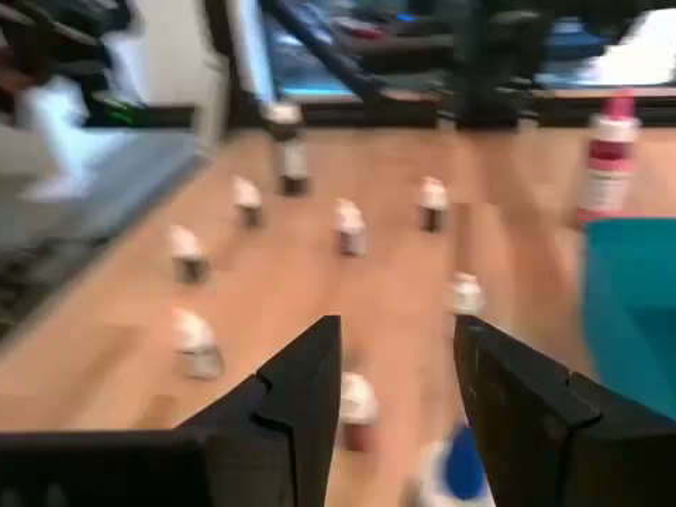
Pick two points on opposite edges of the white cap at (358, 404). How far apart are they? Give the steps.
Actual size ~ 2.4 cm
Edges: (358, 375), (358, 423)
Size in pixels = 423 - 375 = 48 px
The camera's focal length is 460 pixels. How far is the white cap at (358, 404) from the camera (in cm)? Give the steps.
Distance = focal length * actual size / size in pixels = 460 * 2.4 / 48 = 23.0 cm
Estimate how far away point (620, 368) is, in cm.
23.0
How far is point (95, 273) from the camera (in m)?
0.396
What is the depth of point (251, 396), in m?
0.067
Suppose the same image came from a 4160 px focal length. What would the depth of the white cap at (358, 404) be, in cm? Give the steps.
Distance = focal length * actual size / size in pixels = 4160 * 2.4 / 48 = 208.0 cm
